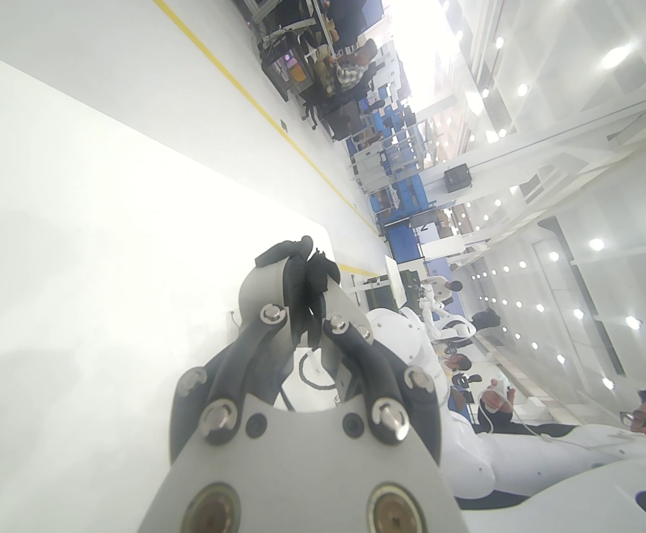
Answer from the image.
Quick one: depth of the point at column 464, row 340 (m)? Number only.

2.51

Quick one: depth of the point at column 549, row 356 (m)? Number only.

5.35

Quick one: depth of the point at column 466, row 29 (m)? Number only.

4.51

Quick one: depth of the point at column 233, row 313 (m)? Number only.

0.42

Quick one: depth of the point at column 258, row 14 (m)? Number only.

2.33

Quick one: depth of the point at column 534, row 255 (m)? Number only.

5.52

